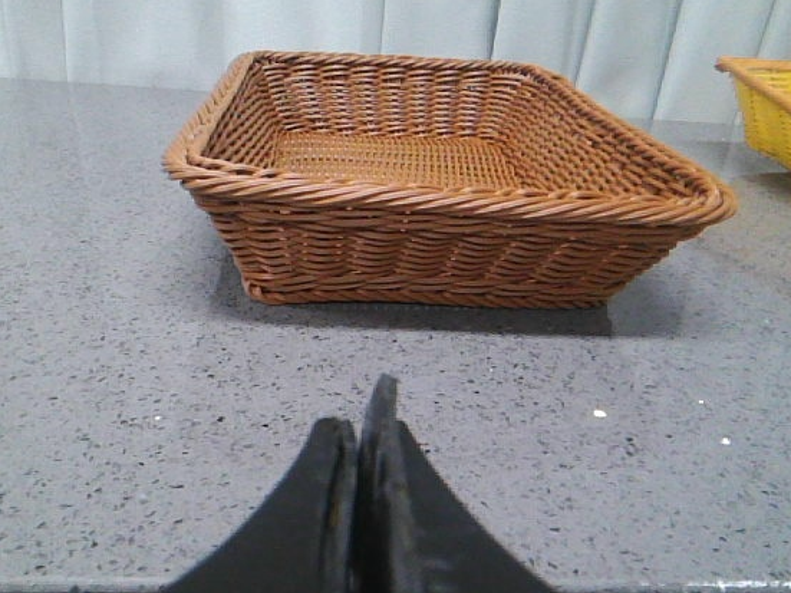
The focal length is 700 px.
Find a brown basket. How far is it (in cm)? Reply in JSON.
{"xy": [438, 241], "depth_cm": 28.9}
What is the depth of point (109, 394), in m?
0.252
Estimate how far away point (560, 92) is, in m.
0.493
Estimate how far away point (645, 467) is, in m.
0.236
